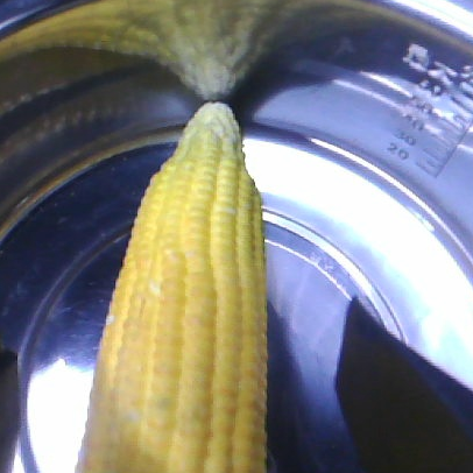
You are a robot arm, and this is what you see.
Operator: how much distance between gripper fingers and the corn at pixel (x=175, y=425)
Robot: Approximately 0.4 inches.
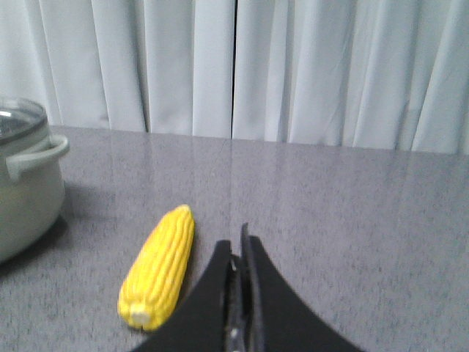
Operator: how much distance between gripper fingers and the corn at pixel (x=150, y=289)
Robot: Approximately 8.6 inches.
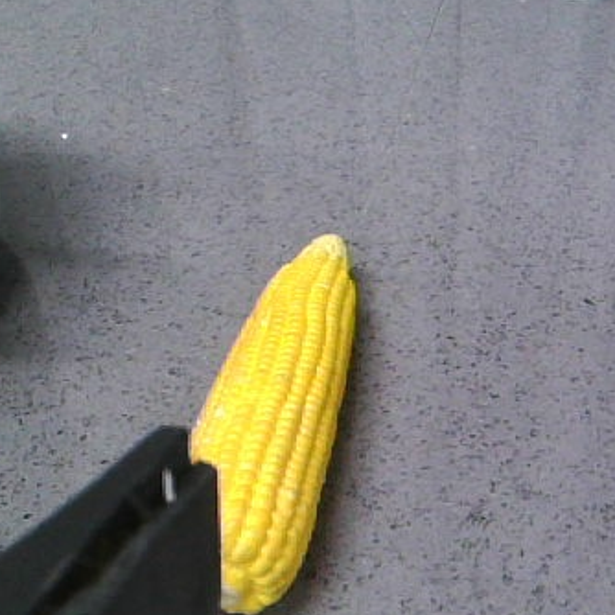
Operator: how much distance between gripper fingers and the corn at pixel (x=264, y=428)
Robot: Approximately 8.3 inches.
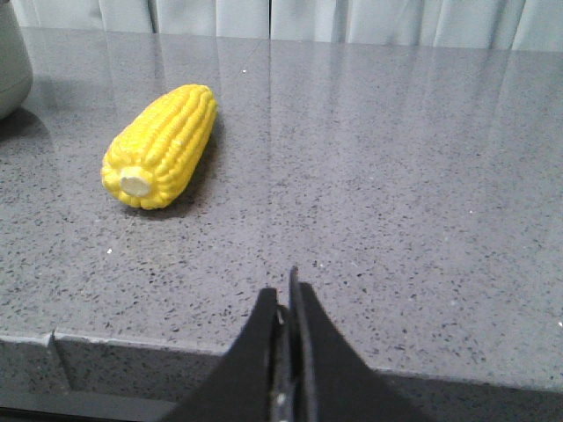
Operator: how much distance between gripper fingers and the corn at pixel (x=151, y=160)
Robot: Approximately 6.3 inches.
